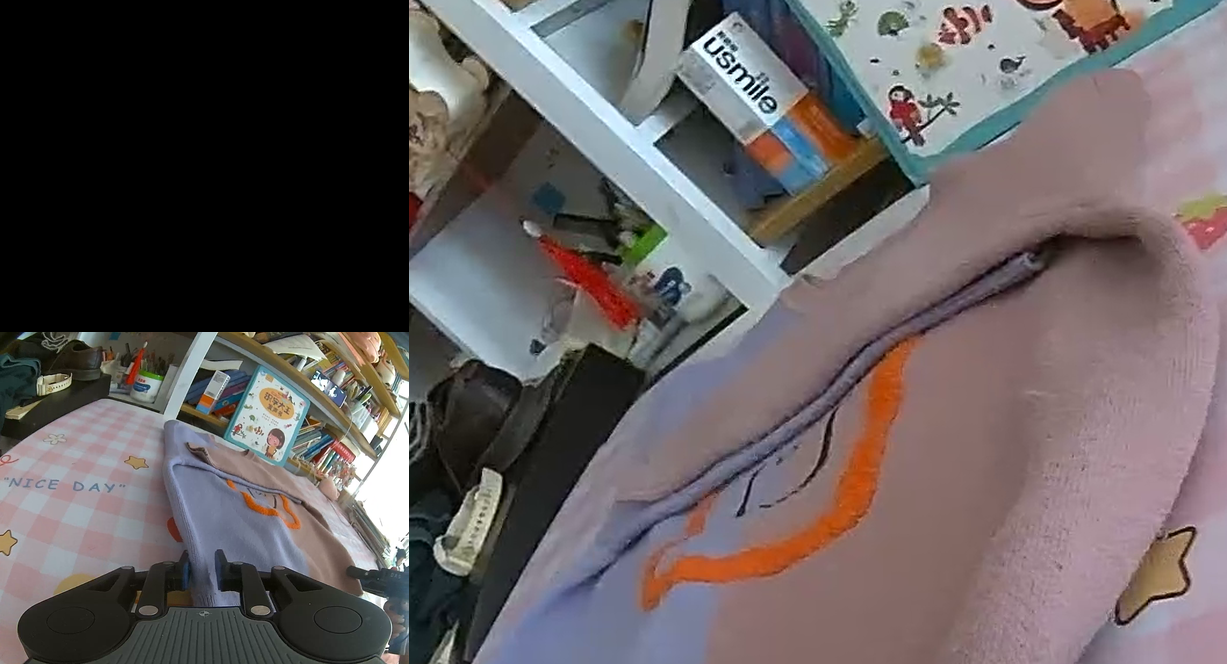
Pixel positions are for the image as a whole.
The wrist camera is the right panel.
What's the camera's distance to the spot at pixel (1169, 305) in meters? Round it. About 0.19 meters
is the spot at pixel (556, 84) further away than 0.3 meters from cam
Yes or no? Yes
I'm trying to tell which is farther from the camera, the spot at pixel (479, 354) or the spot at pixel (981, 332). The spot at pixel (479, 354)
